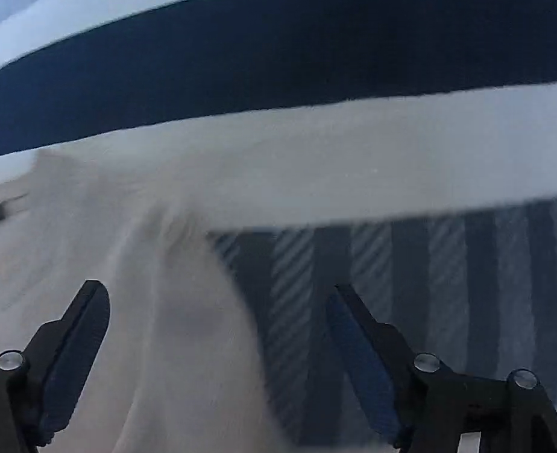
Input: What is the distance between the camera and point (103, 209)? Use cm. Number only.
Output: 17.5
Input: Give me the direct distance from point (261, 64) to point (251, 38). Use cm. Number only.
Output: 2.1
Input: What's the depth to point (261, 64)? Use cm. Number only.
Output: 17.9
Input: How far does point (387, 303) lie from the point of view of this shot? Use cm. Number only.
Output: 14.1
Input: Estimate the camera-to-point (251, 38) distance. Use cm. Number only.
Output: 18.5
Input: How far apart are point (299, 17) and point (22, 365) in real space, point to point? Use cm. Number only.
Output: 20.2
